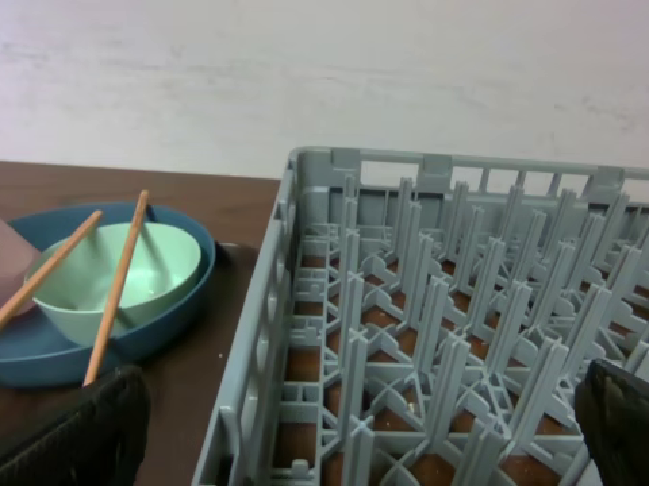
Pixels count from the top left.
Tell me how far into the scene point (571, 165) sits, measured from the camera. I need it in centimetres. around 41 cm
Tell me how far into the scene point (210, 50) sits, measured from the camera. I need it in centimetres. around 54 cm
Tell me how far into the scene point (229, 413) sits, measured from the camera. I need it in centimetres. around 17 cm
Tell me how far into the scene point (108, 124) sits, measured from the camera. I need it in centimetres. around 60 cm
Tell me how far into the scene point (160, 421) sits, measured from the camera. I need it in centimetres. around 28 cm
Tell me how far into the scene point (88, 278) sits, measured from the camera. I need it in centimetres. around 38 cm
